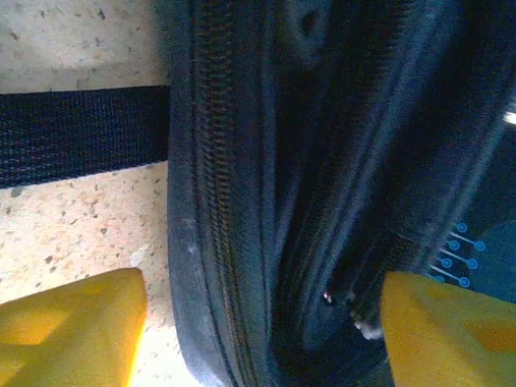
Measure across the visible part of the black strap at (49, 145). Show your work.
Actual size ≈ 2.5 cm
Opposite edges: (48, 92), (51, 180)
Size in the image = √((51 - 48)² + (180 - 92)²) = 88 px
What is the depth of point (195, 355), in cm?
12.3
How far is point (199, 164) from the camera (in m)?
0.081
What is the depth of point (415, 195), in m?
0.117
